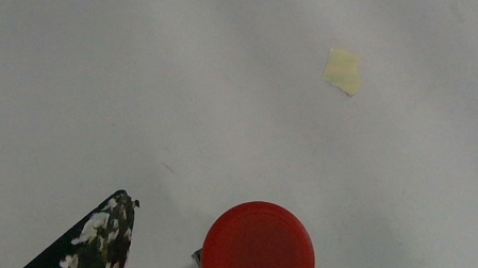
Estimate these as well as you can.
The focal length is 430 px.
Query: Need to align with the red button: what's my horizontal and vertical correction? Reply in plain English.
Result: To line the gripper up with the red button, it should move 1.5cm left and 4.1cm down.
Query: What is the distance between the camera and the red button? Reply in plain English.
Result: In this image, the depth of the red button is roughly 13.9cm.
